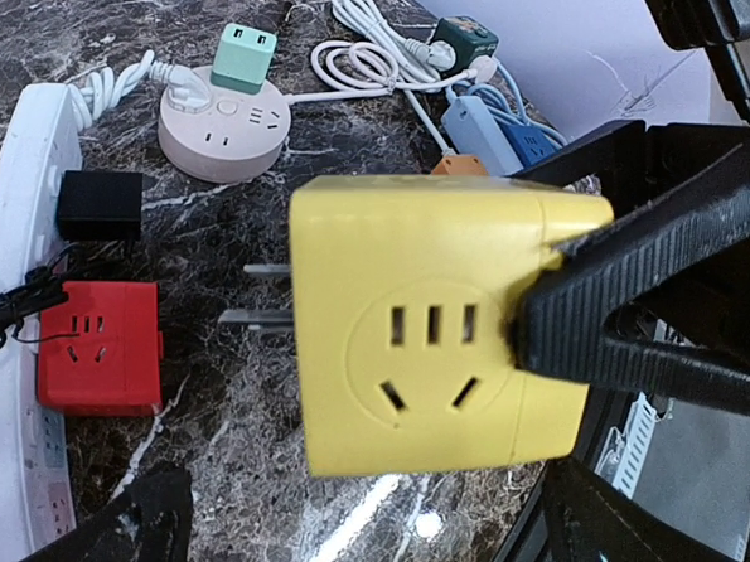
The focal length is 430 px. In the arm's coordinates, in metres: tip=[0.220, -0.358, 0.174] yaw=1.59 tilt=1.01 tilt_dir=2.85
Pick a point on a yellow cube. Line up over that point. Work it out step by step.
Yellow cube: pixel (412, 335)
Spot straight below the gripper: (374, 490)
Error right in the picture ≈ -0.011 m (measured parallel to the ground, though from here the point appears right of the landing spot)
Error up in the picture ≈ 0.025 m
Picture right, in the arm's axes = (cos(yaw), sin(yaw)) = (cos(1.59), sin(1.59)) = (-0.019, 1.000)
Picture up, in the arm's axes = (-sin(yaw), cos(yaw)) = (-1.000, -0.019)
Move = error right · picture right + error up · picture up = -0.011 · (-0.019, 1.000) + 0.025 · (-1.000, -0.019) = (-0.025, -0.011) m
Goal = tip + move = (0.220, -0.358) + (-0.025, -0.011) = (0.195, -0.369) m
Length of the move = √((-0.025)² + (-0.011)²) = 0.027 m
Lined up before moving (within 0.02 m)? 0.027 ≥ 0.02, so no
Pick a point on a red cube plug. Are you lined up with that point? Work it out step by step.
Red cube plug: pixel (97, 348)
Spot straight below the gripper: (374, 490)
Error right in the picture ≈ -0.087 m
Error up in the picture ≈ 0.051 m
Picture right, in the arm's axes = (cos(yaw), sin(yaw)) = (cos(1.59), sin(1.59)) = (-0.019, 1.000)
Picture up, in the arm's axes = (-sin(yaw), cos(yaw)) = (-1.000, -0.019)
Move = error right · picture right + error up · picture up = -0.087 · (-0.019, 1.000) + 0.051 · (-1.000, -0.019) = (-0.049, -0.088) m
Goal = tip + move = (0.220, -0.358) + (-0.049, -0.088) = (0.171, -0.446) m
Length of the move = √((-0.049)² + (-0.088)²) = 0.101 m
Lined up (within 0.02 m)? 0.101 ≥ 0.02, so no
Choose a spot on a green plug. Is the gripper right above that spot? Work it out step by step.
Green plug: pixel (245, 58)
Spot straight below the gripper: (374, 490)
Error right in the picture ≈ -0.050 m
Error up in the picture ≈ 0.266 m
Picture right, in the arm's axes = (cos(yaw), sin(yaw)) = (cos(1.59), sin(1.59)) = (-0.019, 1.000)
Picture up, in the arm's axes = (-sin(yaw), cos(yaw)) = (-1.000, -0.019)
Move = error right · picture right + error up · picture up = -0.050 · (-0.019, 1.000) + 0.266 · (-1.000, -0.019) = (-0.265, -0.055) m
Goal = tip + move = (0.220, -0.358) + (-0.265, -0.055) = (-0.045, -0.413) m
Length of the move = √((-0.265)² + (-0.055)²) = 0.271 m
Lined up (within 0.02 m)? 0.271 ≥ 0.02, so no
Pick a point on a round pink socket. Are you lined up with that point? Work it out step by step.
Round pink socket: pixel (223, 127)
Spot straight below the gripper: (374, 490)
Error right in the picture ≈ -0.051 m
Error up in the picture ≈ 0.225 m
Picture right, in the arm's axes = (cos(yaw), sin(yaw)) = (cos(1.59), sin(1.59)) = (-0.019, 1.000)
Picture up, in the arm's axes = (-sin(yaw), cos(yaw)) = (-1.000, -0.019)
Move = error right · picture right + error up · picture up = -0.051 · (-0.019, 1.000) + 0.225 · (-1.000, -0.019) = (-0.224, -0.055) m
Goal = tip + move = (0.220, -0.358) + (-0.224, -0.055) = (-0.004, -0.413) m
Length of the move = √((-0.224)² + (-0.055)²) = 0.231 m
Lined up (within 0.02 m)? 0.231 ≥ 0.02, so no
